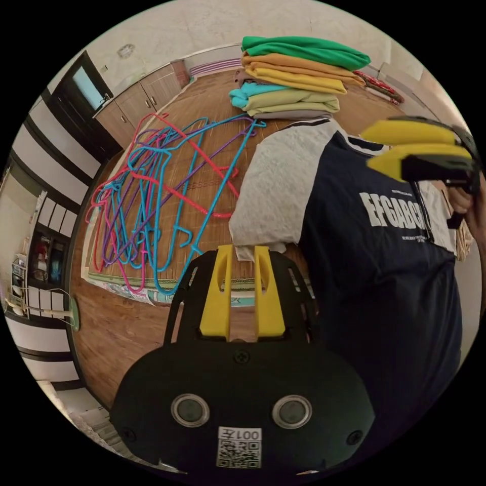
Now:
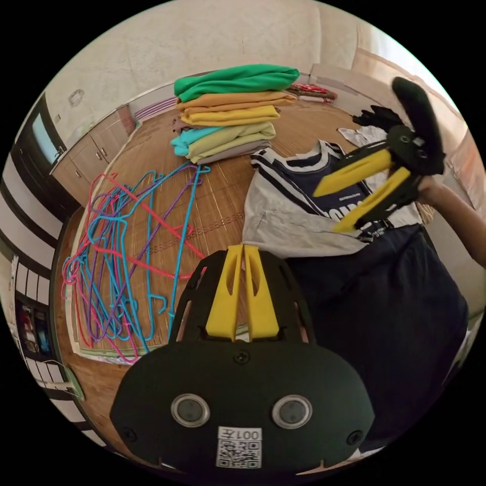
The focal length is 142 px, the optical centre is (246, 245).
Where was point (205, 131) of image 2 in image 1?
[268, 87]
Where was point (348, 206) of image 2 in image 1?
[398, 200]
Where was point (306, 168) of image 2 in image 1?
[366, 150]
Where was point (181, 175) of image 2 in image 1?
[235, 124]
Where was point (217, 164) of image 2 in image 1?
[274, 122]
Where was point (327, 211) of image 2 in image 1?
[379, 195]
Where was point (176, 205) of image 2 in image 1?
[225, 150]
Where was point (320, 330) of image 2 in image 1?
[341, 313]
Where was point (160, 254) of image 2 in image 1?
[198, 190]
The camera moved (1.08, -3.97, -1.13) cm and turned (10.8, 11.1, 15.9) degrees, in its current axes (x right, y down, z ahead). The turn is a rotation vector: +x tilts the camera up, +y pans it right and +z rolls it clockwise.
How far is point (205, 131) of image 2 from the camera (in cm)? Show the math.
Match in image 1: (268, 87)
Lens distortion: too large to triangulate
Depth by eye ≈ 28.3 cm
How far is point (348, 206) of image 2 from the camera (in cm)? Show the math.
Match in image 1: (398, 200)
Lens distortion: too large to triangulate
Depth by eye ≈ 26.3 cm
